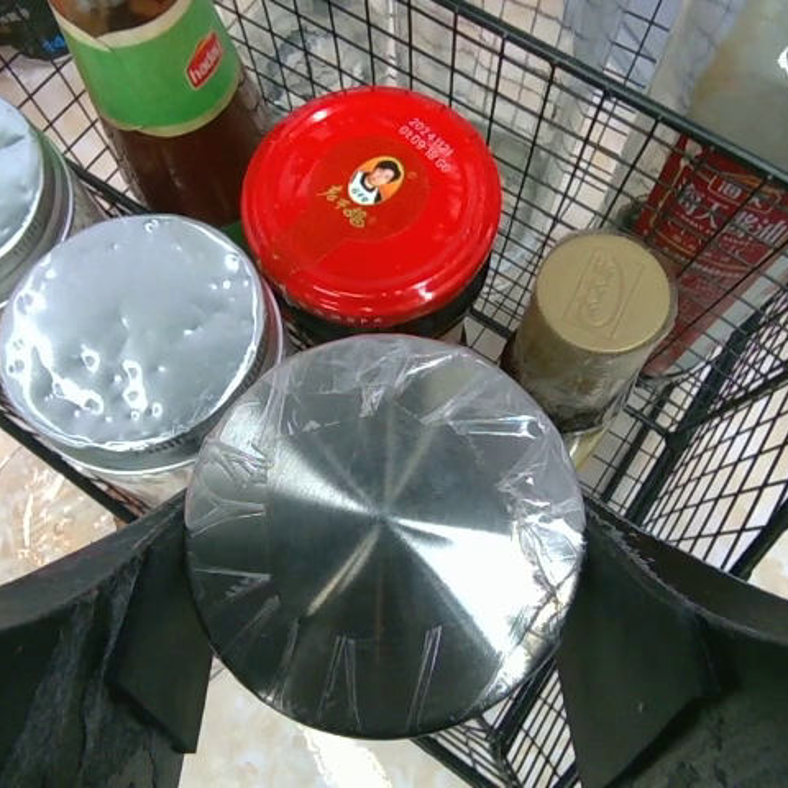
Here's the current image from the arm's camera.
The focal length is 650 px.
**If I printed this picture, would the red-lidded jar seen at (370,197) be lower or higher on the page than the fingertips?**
higher

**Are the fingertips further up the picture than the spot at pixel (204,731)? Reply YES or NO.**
YES

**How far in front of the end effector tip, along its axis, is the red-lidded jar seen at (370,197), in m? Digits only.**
0.059

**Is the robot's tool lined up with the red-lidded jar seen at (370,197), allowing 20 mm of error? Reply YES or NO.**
NO

